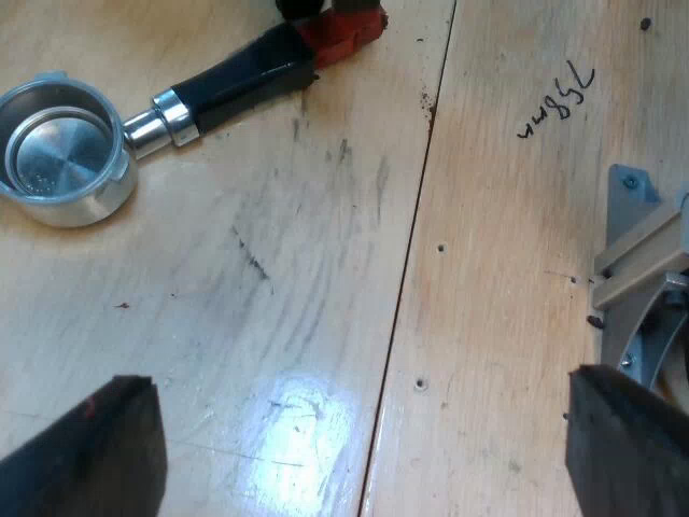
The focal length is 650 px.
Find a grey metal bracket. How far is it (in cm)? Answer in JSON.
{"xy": [642, 298], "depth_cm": 29.3}
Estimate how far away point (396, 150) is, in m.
0.35
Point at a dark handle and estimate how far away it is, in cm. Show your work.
Position in the image: (273, 67)
Edges: (191, 115), (308, 46)
Size in the image = √((308 - 191)² + (115 - 46)²) = 136 px
Actual size ≈ 7.0 cm
Distance from the camera = focal length · actual size / size in the image = 650 · 7.0 / 136 = 33.5 cm
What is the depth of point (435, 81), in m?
0.37
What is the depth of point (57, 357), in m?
0.29
